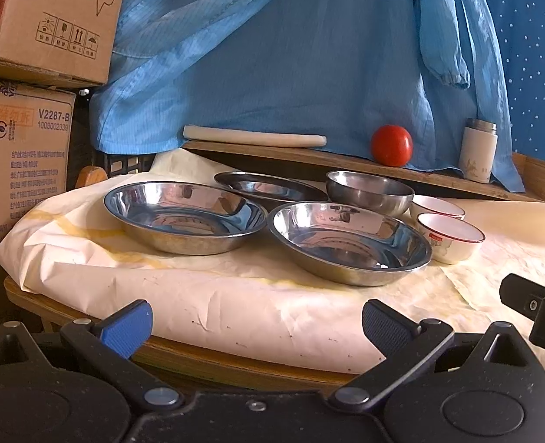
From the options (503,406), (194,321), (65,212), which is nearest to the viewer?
(503,406)

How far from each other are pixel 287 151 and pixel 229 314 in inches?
14.17

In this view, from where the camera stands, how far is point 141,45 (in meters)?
0.316

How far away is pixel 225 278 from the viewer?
218mm

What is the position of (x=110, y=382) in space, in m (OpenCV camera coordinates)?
(-0.037, 0.037, 0.061)

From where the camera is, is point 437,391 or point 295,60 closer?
point 437,391

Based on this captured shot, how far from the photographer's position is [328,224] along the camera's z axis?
0.346m

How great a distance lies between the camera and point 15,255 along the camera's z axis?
0.189m

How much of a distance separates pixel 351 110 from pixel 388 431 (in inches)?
21.75

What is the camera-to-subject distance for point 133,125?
42.0 centimetres

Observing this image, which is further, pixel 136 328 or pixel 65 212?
pixel 65 212

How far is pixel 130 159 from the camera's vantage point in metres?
0.465

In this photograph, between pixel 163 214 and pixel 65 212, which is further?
pixel 163 214

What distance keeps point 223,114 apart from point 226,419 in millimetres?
522

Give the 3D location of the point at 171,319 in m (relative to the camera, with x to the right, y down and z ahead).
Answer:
(-0.059, 0.057, 0.178)

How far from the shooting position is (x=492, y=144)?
468 mm

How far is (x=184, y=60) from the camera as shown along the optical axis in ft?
1.282

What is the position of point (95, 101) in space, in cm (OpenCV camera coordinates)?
(-22.0, -15.1, 34.5)

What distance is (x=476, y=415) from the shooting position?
47 mm

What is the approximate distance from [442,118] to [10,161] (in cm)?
65.4

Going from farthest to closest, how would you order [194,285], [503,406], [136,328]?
[194,285]
[136,328]
[503,406]

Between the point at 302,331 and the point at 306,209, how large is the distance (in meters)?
0.182

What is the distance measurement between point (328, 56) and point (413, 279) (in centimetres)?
40.6
